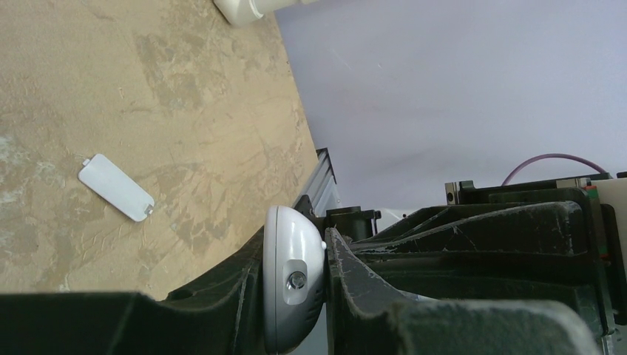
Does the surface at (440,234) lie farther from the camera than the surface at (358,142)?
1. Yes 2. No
2. No

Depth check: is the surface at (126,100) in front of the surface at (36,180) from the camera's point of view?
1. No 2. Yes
1. No

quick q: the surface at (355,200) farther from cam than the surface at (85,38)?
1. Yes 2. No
1. Yes

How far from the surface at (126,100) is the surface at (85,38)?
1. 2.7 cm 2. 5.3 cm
2. 5.3 cm

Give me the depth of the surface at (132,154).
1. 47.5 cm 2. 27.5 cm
2. 27.5 cm

